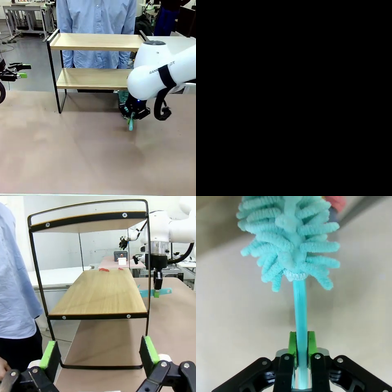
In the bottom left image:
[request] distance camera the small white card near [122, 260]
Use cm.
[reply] 201.8 centimeters
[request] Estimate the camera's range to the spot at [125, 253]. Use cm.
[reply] 211.0 centimeters
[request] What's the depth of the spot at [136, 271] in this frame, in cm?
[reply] 206.8 centimeters
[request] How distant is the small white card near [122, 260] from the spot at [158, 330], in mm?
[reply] 1654 millimeters
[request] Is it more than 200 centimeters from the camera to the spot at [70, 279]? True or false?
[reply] False
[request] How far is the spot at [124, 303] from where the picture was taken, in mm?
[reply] 318 millimeters
